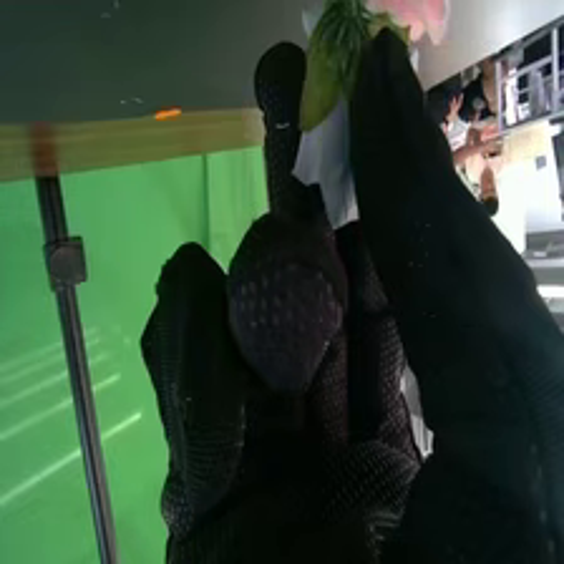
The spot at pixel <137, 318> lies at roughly 105.5 centimetres from the camera.
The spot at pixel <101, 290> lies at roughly 98.0 centimetres from the camera.
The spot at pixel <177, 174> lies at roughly 117.3 centimetres from the camera.
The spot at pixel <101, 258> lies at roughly 98.1 centimetres from the camera.
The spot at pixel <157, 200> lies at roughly 111.3 centimetres from the camera.
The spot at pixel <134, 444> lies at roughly 104.3 centimetres from the camera.
